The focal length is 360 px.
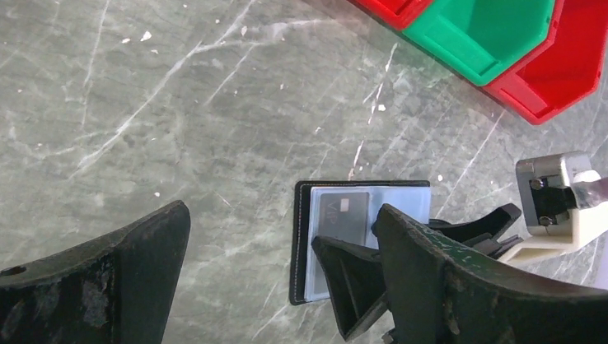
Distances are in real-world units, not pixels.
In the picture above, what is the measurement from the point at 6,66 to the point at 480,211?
0.46 m

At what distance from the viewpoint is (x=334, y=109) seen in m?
0.30

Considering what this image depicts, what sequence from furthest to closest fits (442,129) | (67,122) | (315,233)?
(442,129)
(315,233)
(67,122)

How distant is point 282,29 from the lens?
0.27 m

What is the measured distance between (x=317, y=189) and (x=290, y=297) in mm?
94

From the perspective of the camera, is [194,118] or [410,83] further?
[410,83]

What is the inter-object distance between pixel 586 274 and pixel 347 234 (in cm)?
55.7

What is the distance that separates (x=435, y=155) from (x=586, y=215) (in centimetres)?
21.3

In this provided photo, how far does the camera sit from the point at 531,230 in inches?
7.25

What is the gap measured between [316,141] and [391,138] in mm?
86

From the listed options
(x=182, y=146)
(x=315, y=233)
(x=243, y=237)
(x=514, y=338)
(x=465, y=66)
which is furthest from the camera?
(x=465, y=66)

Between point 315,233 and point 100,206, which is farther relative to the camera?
point 315,233

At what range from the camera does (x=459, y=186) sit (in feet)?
1.33

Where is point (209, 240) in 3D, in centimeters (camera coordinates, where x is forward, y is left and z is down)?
(25.7, 6.9, 5.0)

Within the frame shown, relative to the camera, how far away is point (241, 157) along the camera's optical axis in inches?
10.40

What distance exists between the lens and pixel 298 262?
294mm

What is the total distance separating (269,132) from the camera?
0.27 m

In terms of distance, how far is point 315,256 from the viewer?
0.981 ft

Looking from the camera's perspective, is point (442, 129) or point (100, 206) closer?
point (100, 206)

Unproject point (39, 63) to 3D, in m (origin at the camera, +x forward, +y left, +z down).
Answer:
(0.195, 0.149, -0.061)

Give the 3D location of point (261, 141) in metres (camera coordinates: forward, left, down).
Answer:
(0.272, 0.033, -0.023)

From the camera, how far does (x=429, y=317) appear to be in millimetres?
92

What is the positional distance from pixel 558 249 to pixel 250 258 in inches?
7.71
